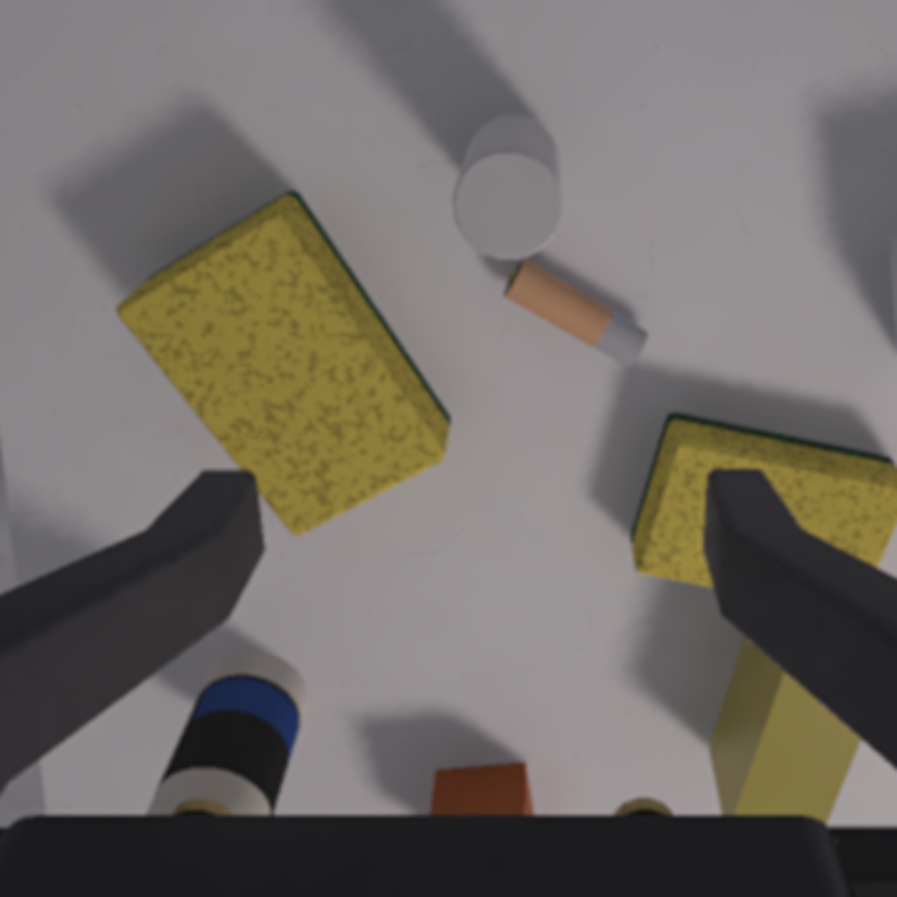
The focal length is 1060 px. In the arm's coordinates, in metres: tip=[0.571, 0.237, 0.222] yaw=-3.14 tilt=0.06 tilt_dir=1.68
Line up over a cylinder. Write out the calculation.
Cylinder: pixel (509, 188)
Going straight down, the gripper lands at: (511, 229)
Offset right in the image ~ 0.000 m
Offset up in the image ~ 0.011 m
Image right, in the arm's axes = (cos(yaw), sin(yaw)) = (cos(-3.14), sin(-3.14)) = (-1.000, -0.002)
Image up, in the arm's axes = (-sin(yaw), cos(yaw)) = (0.002, -1.000)
Move = offset right * image right + offset up * image up = 0.000 * (-1.000, -0.002) + 0.011 * (0.002, -1.000) = (0.000, -0.011) m
Target = tip + move = (0.571, 0.237) + (0.000, -0.011) = (0.571, 0.226) m
Distance to move = sqrt(0.000**2 + (-0.011)**2) = 0.011 m
Already lined up (within 0.02 m)? 0.011 < 0.02, so yes
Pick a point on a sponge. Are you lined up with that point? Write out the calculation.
Sponge: pixel (290, 365)
Going straight down, the gripper lands at: (511, 229)
Offset right in the image ~ -0.073 m
Offset up in the image ~ -0.052 m
Image right, in the arm's axes = (cos(yaw), sin(yaw)) = (cos(-3.14), sin(-3.14)) = (-1.000, -0.002)
Image up, in the arm's axes = (-sin(yaw), cos(yaw)) = (0.002, -1.000)
Move = offset right * image right + offset up * image up = -0.073 * (-1.000, -0.002) + (-0.052) * (0.002, -1.000) = (0.073, 0.052) m
Target = tip + move = (0.571, 0.237) + (0.073, 0.052) = (0.644, 0.289) m
Distance to move = sqrt(0.073**2 + 0.052**2) = 0.090 m
Lined up (within 0.02 m)? 0.090 >= 0.02, so no
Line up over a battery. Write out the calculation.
Battery: pixel (574, 312)
Going straight down, the gripper lands at: (511, 229)
Offset right in the image ~ 0.020 m
Offset up in the image ~ -0.040 m
Image right, in the arm's axes = (cos(yaw), sin(yaw)) = (cos(-3.14), sin(-3.14)) = (-1.000, -0.002)
Image up, in the arm's axes = (-sin(yaw), cos(yaw)) = (0.002, -1.000)
Move = offset right * image right + offset up * image up = 0.020 * (-1.000, -0.002) + (-0.040) * (0.002, -1.000) = (-0.020, 0.040) m
Target = tip + move = (0.571, 0.237) + (-0.020, 0.040) = (0.551, 0.277) m
Distance to move = sqrt((-0.020)**2 + 0.040**2) = 0.045 m
Already lined up (within 0.02 m)? 0.045 >= 0.02, so no
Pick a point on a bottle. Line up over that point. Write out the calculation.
Bottle: pixel (237, 736)
Going straight down, the gripper lands at: (511, 229)
Offset right in the image ~ -0.103 m
Offset up in the image ~ -0.191 m
Image right, in the arm's axes = (cos(yaw), sin(yaw)) = (cos(-3.14), sin(-3.14)) = (-1.000, -0.002)
Image up, in the arm's axes = (-sin(yaw), cos(yaw)) = (0.002, -1.000)
Move = offset right * image right + offset up * image up = -0.103 * (-1.000, -0.002) + (-0.191) * (0.002, -1.000) = (0.103, 0.191) m
Target = tip + move = (0.571, 0.237) + (0.103, 0.191) = (0.674, 0.428) m
Distance to move = sqrt(0.103**2 + 0.191**2) = 0.217 m
Already lined up (within 0.02 m)? 0.217 >= 0.02, so no
